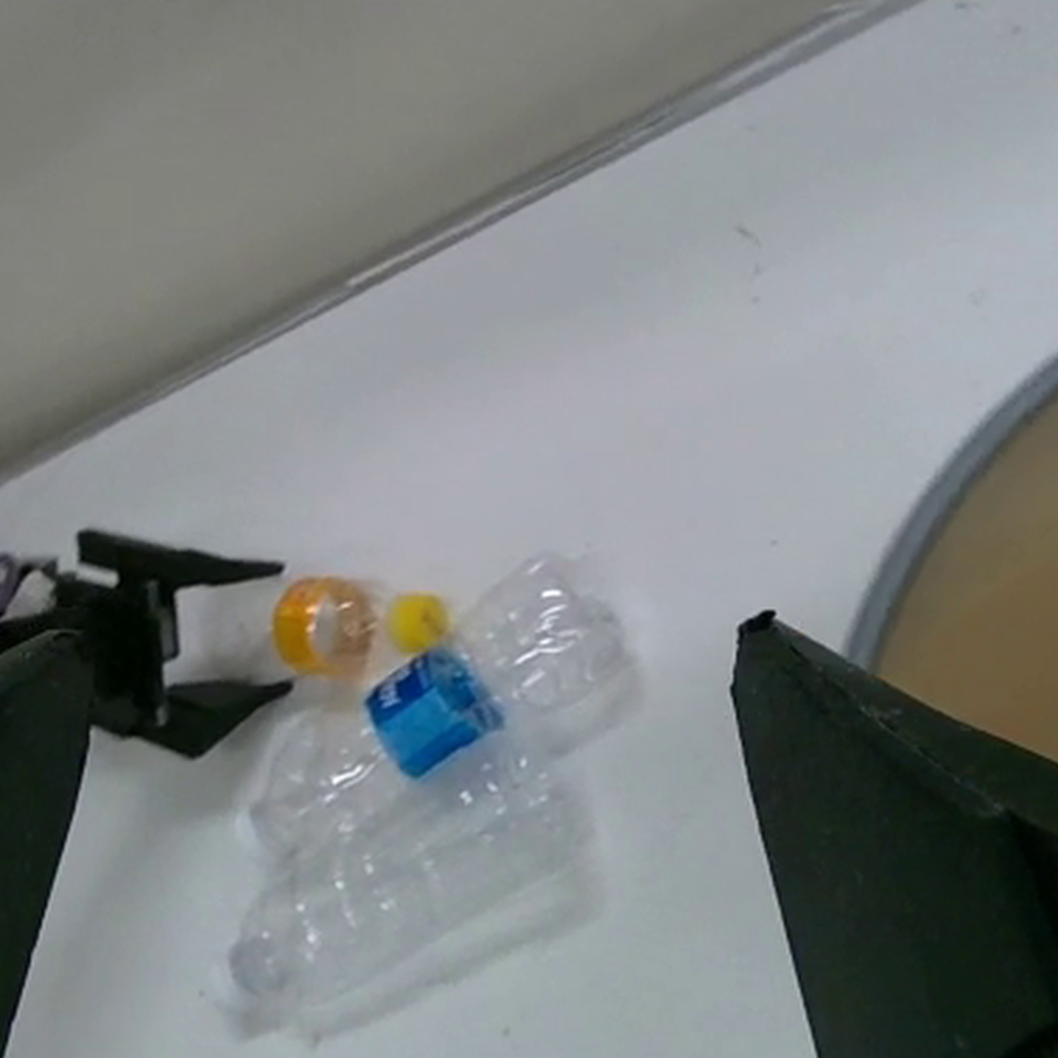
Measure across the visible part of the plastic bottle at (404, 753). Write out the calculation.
True span ≈ 23.6 cm
Edge pixels: (261, 853), (611, 611)
Span in the image = √((611 - 261)² + (853 - 611)²) = 426 px
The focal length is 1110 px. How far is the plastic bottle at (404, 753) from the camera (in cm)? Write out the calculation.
Depth = focal length × true span / span in the image = 1110 × 23.6 / 426 = 61.5 cm
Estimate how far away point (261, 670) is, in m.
0.684
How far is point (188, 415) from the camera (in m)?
0.883
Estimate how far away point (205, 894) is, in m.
0.623
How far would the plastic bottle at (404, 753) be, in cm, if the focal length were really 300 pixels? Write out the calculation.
Depth = focal length × true span / span in the image = 300 × 23.6 / 426 = 16.6 cm
